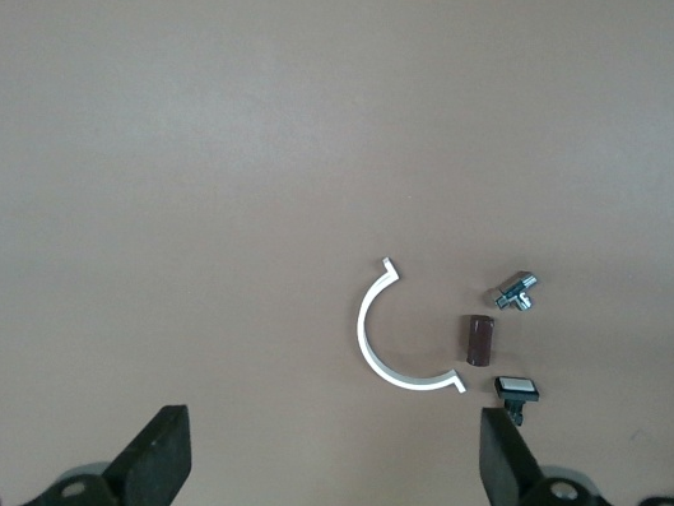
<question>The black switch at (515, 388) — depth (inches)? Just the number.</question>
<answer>24.3</answer>
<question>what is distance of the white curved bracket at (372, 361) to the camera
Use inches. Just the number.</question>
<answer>25.1</answer>
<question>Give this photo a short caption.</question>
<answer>Small parts in front of a robot gripper</answer>
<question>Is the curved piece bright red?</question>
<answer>No, it's white</answer>
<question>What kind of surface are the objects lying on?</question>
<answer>A plain, smooth beige-grey surface</answer>
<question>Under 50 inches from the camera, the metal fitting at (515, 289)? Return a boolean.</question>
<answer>True</answer>
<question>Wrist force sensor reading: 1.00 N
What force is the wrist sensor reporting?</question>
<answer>The wrist force sensor is reporting 1.00 N.</answer>
